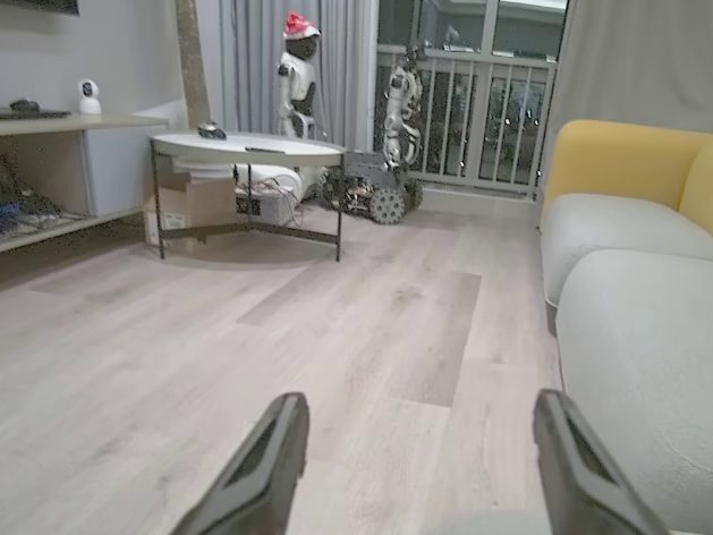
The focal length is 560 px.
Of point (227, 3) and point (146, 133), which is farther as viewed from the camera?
point (227, 3)

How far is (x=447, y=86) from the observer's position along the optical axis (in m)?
4.036

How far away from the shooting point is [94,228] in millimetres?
2863

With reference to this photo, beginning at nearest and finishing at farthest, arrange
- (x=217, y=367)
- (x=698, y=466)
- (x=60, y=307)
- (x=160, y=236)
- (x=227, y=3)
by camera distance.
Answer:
(x=698, y=466), (x=217, y=367), (x=60, y=307), (x=160, y=236), (x=227, y=3)

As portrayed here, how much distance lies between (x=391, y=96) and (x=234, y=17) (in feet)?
3.885

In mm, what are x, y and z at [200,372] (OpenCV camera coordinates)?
(-403, 276, 1506)

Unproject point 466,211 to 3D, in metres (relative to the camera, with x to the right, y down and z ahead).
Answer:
(0.754, -0.377, 3.862)

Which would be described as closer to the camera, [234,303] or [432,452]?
[432,452]

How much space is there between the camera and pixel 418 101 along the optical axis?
140.00 inches

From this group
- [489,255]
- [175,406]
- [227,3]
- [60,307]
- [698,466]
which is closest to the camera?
[698,466]

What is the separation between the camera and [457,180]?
13.563ft

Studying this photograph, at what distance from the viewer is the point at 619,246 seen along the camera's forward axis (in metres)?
1.663

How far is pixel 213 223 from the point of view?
261.9 centimetres

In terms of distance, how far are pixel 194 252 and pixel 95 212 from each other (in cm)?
42.4

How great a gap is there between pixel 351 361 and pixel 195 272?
0.949 metres

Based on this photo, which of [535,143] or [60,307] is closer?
[60,307]

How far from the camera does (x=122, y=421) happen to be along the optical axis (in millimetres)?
1268

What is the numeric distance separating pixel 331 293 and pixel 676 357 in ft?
4.687

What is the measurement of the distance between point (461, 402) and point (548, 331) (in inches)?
25.29

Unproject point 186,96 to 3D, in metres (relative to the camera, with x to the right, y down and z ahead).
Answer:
(-0.857, -0.861, 3.080)

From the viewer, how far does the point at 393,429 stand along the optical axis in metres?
1.275

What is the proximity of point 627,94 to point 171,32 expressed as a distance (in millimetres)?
2597

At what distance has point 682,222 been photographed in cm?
205.3
